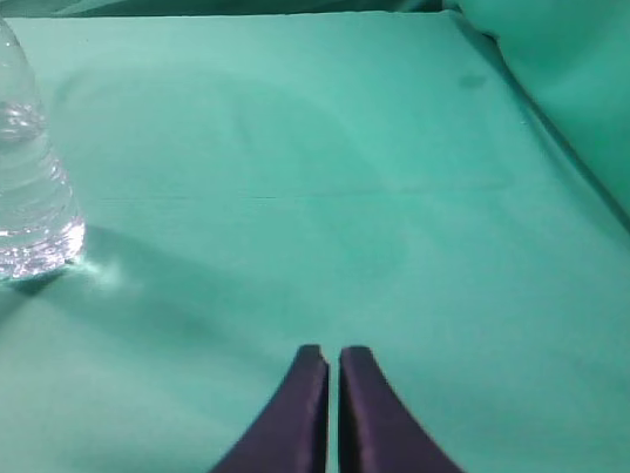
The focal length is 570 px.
Between pixel [283, 169] and pixel [55, 374], the one more in the foreground is pixel [55, 374].
Relative to the camera, pixel [85, 134] sits at a depth of 447 millimeters.
The estimated depth of pixel [114, 374] from the camera is 279 millimeters.
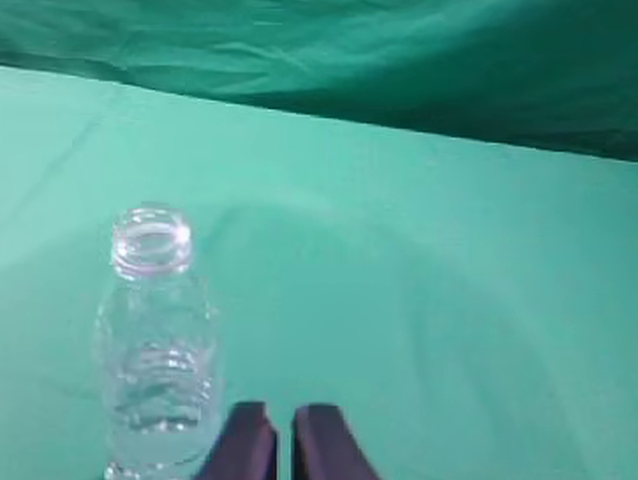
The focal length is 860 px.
Between pixel [455, 189] and pixel [302, 108], the one more in the foreground is pixel [455, 189].
Relative to the camera, pixel [561, 73] sits at a depth of 705 millimeters.
The estimated depth of pixel [32, 78] from the camera is 782 millimeters.
